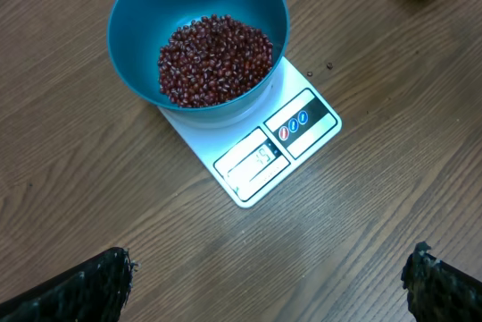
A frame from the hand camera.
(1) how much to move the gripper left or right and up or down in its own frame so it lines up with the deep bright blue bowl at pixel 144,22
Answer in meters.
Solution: Left by 0.134 m, up by 0.070 m
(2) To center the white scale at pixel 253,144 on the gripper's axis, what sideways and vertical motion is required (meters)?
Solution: Left by 0.020 m, down by 0.054 m
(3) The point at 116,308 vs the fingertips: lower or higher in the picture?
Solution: Lower
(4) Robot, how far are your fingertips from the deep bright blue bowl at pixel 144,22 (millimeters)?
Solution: 305 mm
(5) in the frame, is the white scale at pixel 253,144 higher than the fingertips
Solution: Yes
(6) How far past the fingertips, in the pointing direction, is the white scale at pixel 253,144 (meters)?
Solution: 0.231 m
